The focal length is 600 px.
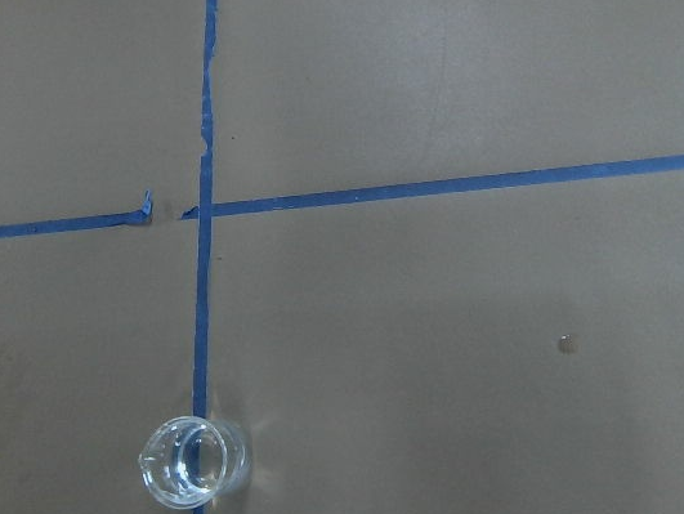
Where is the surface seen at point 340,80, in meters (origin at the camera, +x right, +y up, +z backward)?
(-0.001, 0.135, -0.452)

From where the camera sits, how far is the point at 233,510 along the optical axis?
15.14 inches

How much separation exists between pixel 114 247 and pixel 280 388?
0.17 meters

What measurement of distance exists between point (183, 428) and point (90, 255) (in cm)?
16.4

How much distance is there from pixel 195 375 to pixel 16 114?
273mm

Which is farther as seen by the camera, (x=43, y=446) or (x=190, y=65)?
(x=190, y=65)

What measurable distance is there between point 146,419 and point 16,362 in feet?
0.36

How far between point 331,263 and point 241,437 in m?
0.13

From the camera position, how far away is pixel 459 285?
1.308 feet

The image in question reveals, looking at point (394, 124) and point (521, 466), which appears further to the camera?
point (394, 124)

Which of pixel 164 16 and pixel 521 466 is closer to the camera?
pixel 521 466

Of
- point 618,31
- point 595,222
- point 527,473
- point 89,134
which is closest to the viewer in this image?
point 527,473

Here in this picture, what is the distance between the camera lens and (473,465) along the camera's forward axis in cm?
37.0

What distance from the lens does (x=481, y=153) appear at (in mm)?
420

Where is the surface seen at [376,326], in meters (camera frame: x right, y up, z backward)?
(0.023, -0.047, -0.400)

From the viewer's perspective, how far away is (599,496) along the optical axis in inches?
13.96

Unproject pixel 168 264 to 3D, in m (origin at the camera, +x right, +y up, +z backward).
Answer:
(-0.126, -0.006, -0.435)

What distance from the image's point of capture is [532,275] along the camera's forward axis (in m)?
0.39

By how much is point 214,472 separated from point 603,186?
0.32 metres

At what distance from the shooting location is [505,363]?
0.38 m

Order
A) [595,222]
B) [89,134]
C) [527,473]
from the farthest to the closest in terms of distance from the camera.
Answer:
[89,134], [595,222], [527,473]

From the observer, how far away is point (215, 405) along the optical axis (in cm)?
40.3

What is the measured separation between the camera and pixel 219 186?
44.5cm
